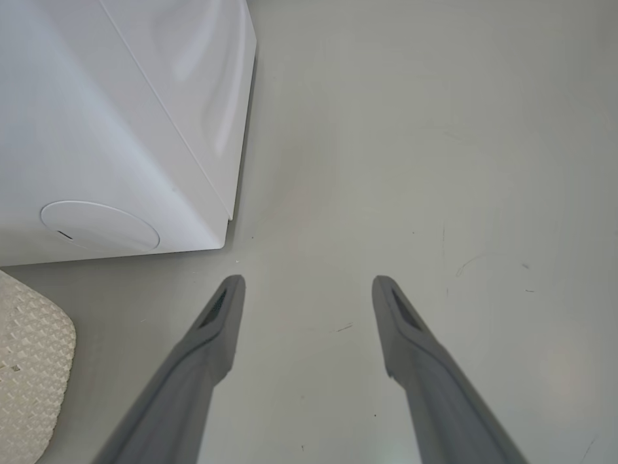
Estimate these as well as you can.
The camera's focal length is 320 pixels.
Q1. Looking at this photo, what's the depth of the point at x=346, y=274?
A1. 12.6 inches.

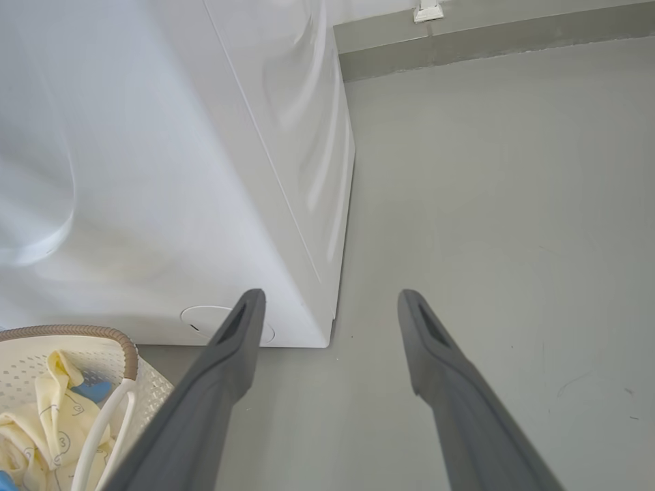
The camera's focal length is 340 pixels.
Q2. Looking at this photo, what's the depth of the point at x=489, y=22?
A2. 27.4 inches.

